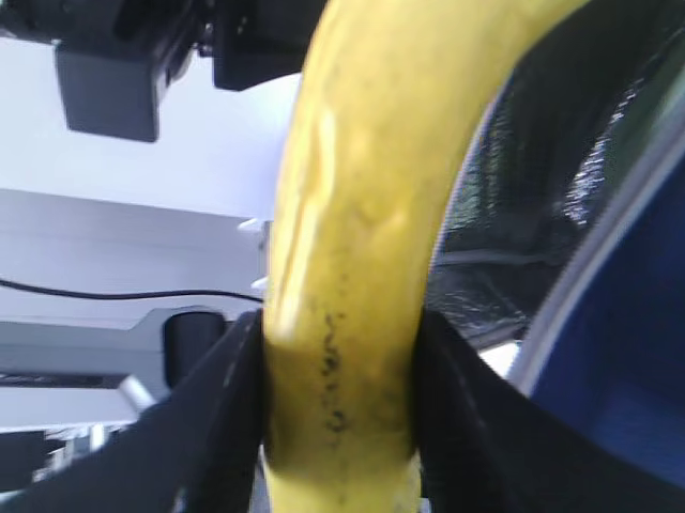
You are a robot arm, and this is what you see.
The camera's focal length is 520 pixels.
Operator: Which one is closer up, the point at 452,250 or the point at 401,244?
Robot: The point at 401,244 sits closer.
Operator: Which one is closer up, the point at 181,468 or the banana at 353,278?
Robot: The point at 181,468 sits closer.
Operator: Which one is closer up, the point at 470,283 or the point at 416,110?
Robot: The point at 416,110 sits closer.
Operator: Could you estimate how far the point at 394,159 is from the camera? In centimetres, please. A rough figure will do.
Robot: 9 cm, roughly.
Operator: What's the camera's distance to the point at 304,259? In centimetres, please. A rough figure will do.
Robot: Around 9 cm.
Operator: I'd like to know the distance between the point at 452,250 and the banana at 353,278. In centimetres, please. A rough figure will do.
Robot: It's about 18 cm.
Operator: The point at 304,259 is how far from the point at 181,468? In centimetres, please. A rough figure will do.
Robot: 4 cm or so.
